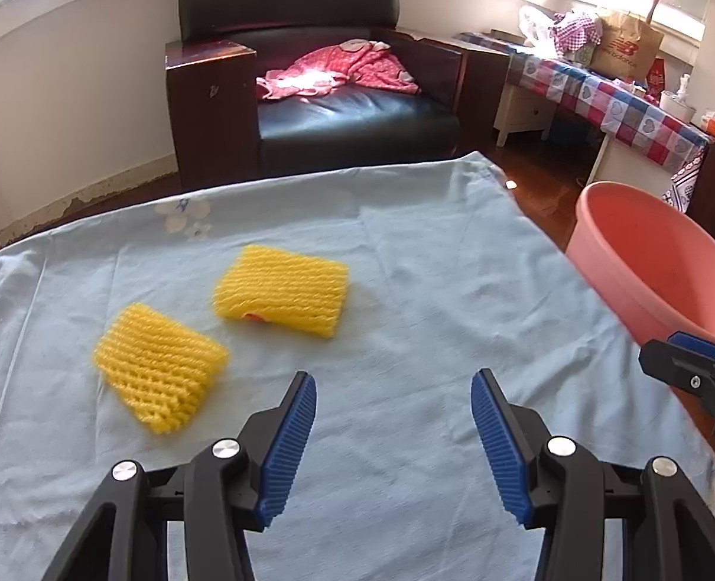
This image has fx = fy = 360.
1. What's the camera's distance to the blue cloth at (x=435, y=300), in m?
0.238
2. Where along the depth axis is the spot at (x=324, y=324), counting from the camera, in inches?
8.3
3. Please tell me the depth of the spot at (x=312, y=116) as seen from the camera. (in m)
0.801
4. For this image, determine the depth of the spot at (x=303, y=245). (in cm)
27.1
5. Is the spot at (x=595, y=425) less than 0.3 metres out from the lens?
Yes.
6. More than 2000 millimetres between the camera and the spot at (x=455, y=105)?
No.
